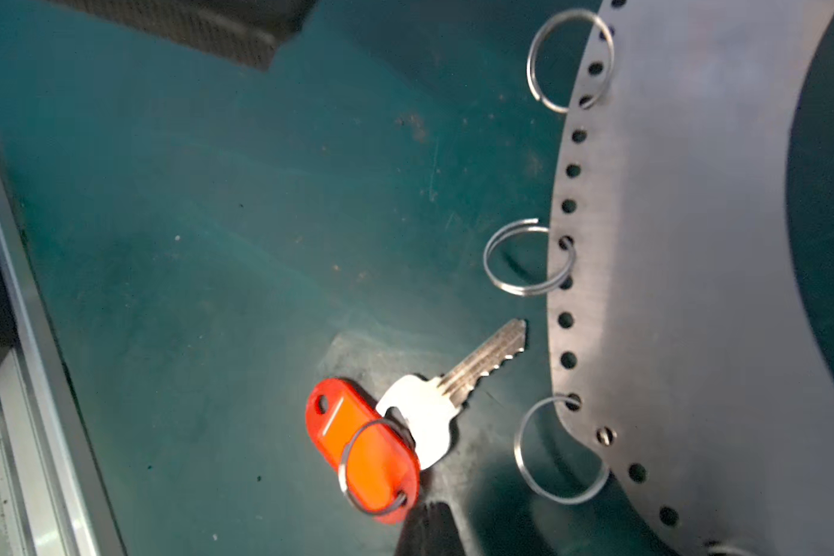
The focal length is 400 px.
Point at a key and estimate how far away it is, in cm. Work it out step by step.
Pixel: (429, 401)
Edge pixels: (408, 427), (526, 337)
Apparent size = sqrt((526 - 408)**2 + (427 - 337)**2) = 148 px
Physical size ~ 4.3 cm
Depth = focal length * physical size / apparent size = 400 * 4.3 / 148 = 11.6 cm
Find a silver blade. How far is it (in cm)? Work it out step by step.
Pixel: (505, 344)
Edge pixels: (446, 395), (526, 324)
Apparent size = sqrt((526 - 446)**2 + (395 - 324)**2) = 107 px
Physical size ~ 3.0 cm
Depth = focal length * physical size / apparent size = 400 * 3.0 / 107 = 11.2 cm
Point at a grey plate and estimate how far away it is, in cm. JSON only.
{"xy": [701, 374], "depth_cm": 9.3}
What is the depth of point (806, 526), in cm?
8.1
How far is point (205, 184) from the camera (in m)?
0.184
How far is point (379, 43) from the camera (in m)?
0.152
